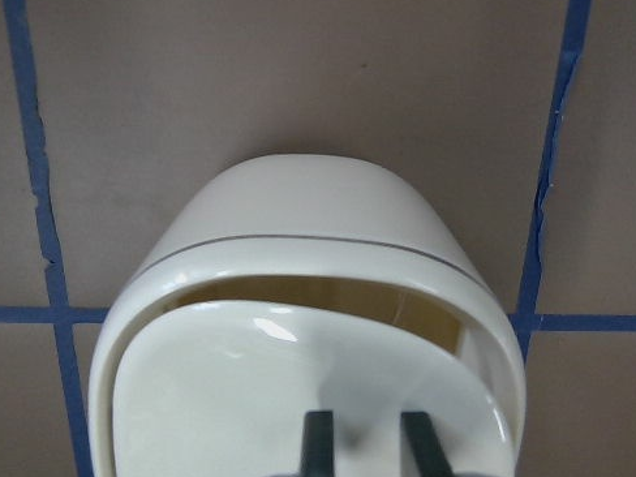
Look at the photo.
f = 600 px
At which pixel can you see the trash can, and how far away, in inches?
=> 308,232, 6.6 in
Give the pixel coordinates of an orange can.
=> I can't answer that: there isn't an orange can in the photo.
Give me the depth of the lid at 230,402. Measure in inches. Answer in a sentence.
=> Looking through the camera, the lid at 230,402 is about 6.5 in away.
